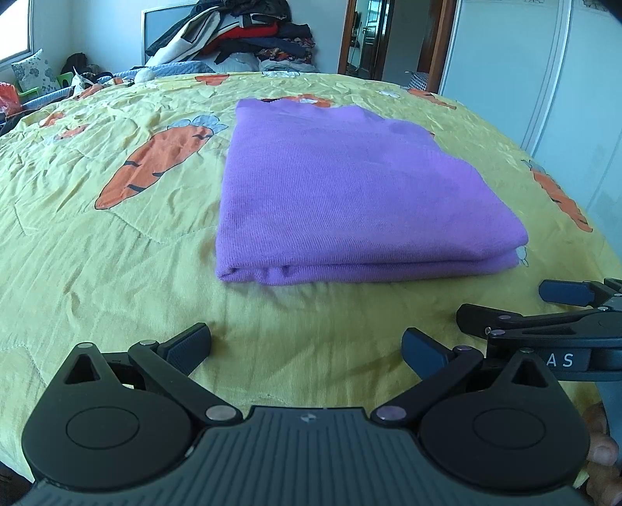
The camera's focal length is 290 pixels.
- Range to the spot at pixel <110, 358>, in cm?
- approx. 7.8 centimetres
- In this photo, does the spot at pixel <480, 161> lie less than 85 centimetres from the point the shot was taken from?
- yes
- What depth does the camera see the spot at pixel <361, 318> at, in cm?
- approx. 15.9 centimetres
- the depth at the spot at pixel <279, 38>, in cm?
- approx. 162.1 centimetres
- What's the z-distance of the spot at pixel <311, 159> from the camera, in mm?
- approx. 229 millimetres
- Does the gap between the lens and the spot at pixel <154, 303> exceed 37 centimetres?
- no
